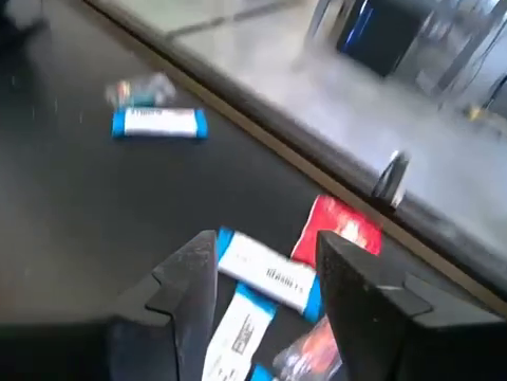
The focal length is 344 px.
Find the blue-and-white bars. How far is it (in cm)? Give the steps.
Position in the image: (263, 272)
Edges: (259, 291), (279, 254)
Apparent size = sqrt((279 - 259)^2 + (291 - 254)^2) = 42 px
Real size: about 3.5 cm
Depth = focal length * real size / apparent size = 344 * 3.5 / 42 = 28.7 cm
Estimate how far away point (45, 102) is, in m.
0.35
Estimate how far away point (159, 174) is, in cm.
32.1
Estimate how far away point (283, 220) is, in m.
0.32
